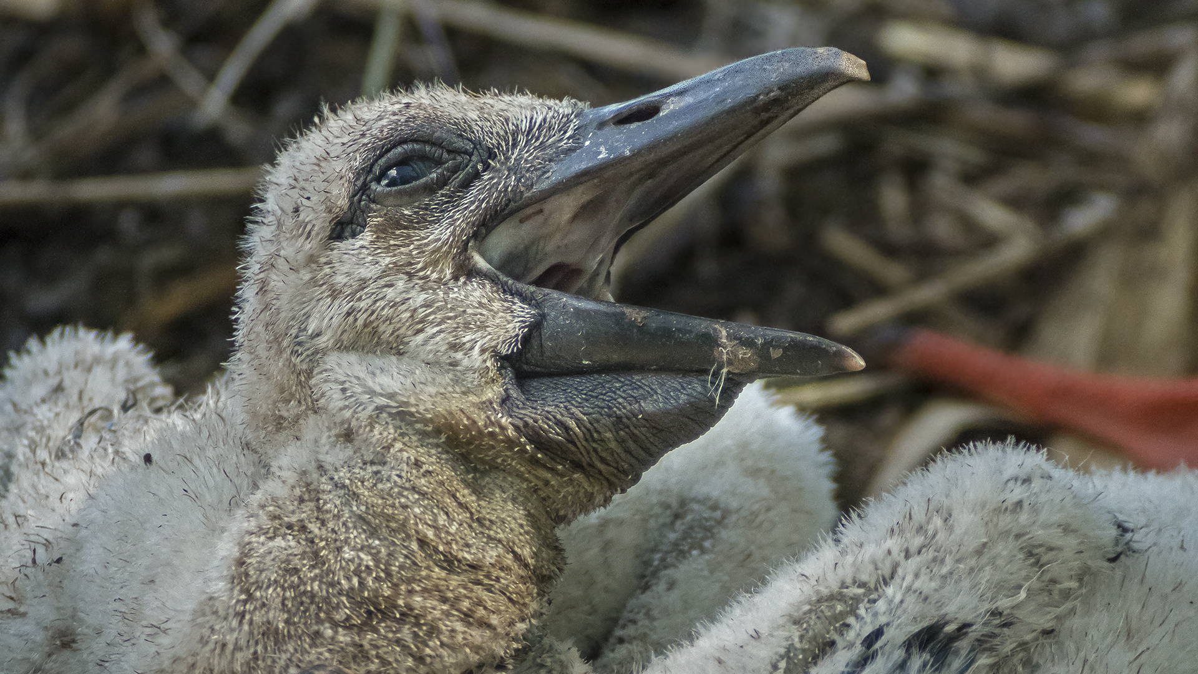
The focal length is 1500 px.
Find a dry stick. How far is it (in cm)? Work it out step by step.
Location: (976, 270)
Opposite edges: (833, 332), (1113, 210)
Apparent span = √((1113 − 833)² + (332 − 210)²) = 305 px
Real span ≈ 7.0 cm
Depth = focal length × real span / apparent span = 1500 × 7.0 / 305 = 34.4 cm
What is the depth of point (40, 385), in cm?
21.8
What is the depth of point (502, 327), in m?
0.160
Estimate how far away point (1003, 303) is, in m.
0.354
